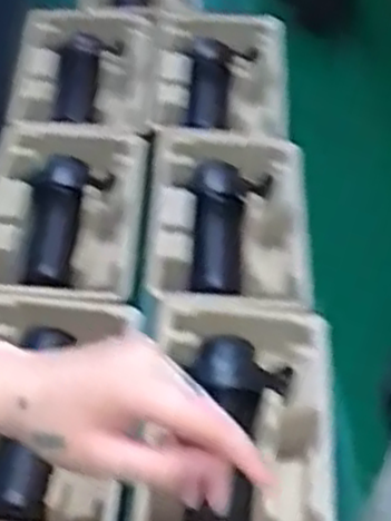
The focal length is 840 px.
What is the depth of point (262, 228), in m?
0.810
